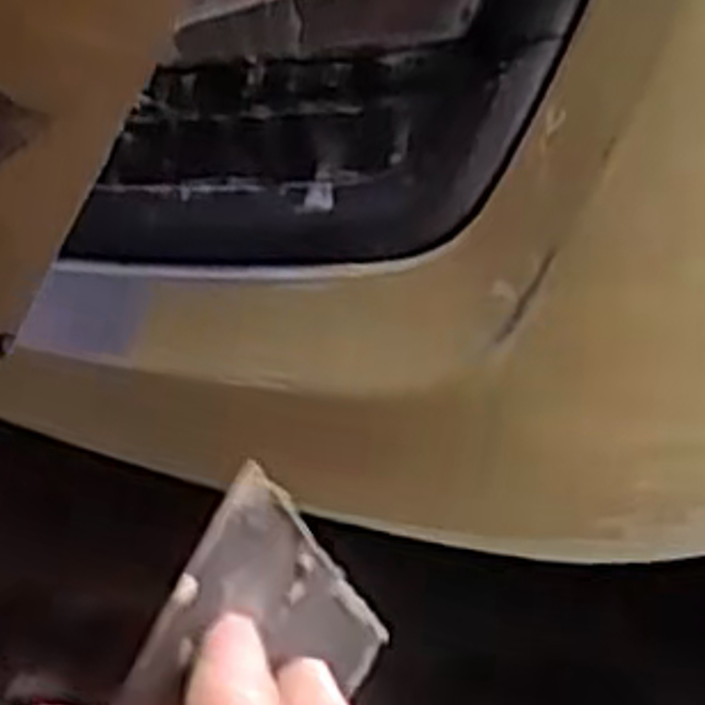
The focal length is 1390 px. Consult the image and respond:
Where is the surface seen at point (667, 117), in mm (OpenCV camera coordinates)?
(90, -68, 406)

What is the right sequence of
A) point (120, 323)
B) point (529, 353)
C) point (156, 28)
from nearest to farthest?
point (156, 28) < point (529, 353) < point (120, 323)

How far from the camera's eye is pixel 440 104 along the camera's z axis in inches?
16.84

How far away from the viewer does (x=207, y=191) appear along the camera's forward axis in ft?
1.574

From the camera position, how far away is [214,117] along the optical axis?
0.460 meters

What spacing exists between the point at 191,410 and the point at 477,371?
0.113 meters

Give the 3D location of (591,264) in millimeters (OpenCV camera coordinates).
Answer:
(71, -27, 425)

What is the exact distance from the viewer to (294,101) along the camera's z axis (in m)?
0.445

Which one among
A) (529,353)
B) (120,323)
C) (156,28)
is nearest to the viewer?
(156,28)

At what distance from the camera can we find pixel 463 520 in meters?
0.500

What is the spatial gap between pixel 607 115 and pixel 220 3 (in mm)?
186

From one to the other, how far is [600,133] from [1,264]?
0.200 meters

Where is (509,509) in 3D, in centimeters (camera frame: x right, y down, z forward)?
(5.2, 5.1, 49.0)

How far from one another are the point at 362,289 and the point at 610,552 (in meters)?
0.129

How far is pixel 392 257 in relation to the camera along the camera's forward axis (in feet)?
1.497

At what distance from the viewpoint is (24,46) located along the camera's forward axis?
24.0 cm

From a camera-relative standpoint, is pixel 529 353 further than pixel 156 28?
Yes

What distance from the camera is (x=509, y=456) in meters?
0.473

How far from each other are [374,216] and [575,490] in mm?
113

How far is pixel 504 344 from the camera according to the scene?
0.447m

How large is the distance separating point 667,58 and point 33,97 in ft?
0.698
